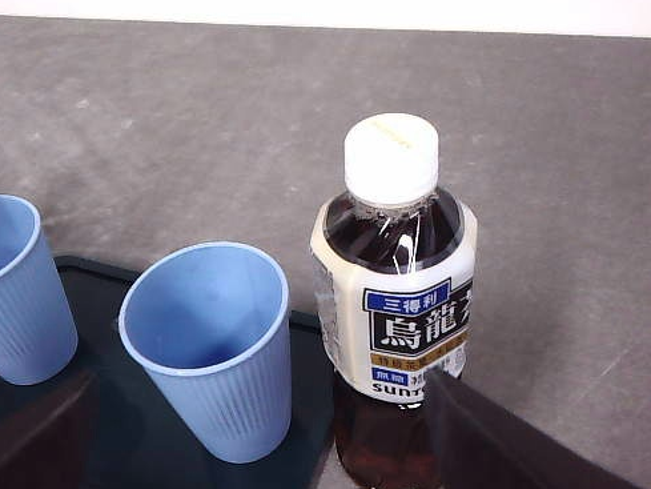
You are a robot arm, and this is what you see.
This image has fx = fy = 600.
Depth aside, aligning with the dark tea bottle at (392,240) needs a move of 44 mm to the right and 0 mm up.
In the left-right direction, the tray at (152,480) is displaced from the claw by 61 mm to the left.
The range from the camera to the tray is 339 mm.
